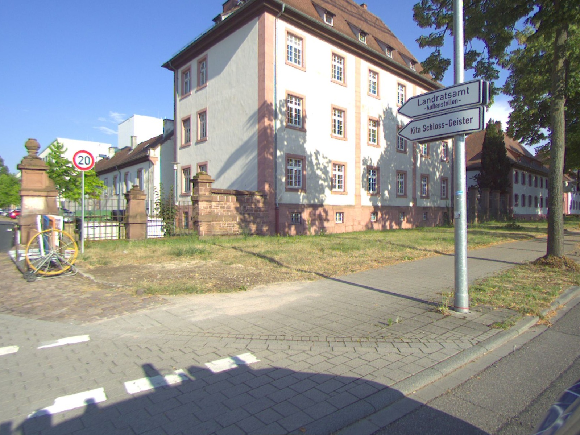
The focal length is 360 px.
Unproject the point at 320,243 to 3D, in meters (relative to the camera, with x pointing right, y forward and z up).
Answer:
(1.11, 13.19, -0.91)

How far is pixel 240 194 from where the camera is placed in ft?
56.1

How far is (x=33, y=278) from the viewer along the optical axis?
7797mm

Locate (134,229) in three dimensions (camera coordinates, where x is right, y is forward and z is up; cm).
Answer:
(-597, 1376, -45)

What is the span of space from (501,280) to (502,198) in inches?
1643

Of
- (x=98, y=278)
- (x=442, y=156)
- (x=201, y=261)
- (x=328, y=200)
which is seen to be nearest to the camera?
(x=98, y=278)

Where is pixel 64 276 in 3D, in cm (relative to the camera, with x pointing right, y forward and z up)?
(-515, 818, -129)

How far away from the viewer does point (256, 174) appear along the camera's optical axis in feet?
61.9

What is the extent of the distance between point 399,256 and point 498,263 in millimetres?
2648

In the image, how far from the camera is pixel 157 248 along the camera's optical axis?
1167 centimetres

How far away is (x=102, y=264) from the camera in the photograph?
9530 millimetres

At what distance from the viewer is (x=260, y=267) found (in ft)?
30.3

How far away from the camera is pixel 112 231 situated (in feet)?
45.3

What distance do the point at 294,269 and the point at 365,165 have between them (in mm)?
16601

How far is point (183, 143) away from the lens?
25285 mm

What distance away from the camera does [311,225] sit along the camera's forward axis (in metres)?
20.6

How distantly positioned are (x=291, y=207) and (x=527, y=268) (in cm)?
1212

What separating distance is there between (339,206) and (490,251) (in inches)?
407

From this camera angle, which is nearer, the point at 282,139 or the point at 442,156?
the point at 282,139

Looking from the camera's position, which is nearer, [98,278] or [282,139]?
[98,278]

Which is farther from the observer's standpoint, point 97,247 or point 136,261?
point 97,247

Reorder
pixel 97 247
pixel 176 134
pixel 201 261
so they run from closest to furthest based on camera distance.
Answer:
1. pixel 201 261
2. pixel 97 247
3. pixel 176 134

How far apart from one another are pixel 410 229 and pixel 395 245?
10586mm
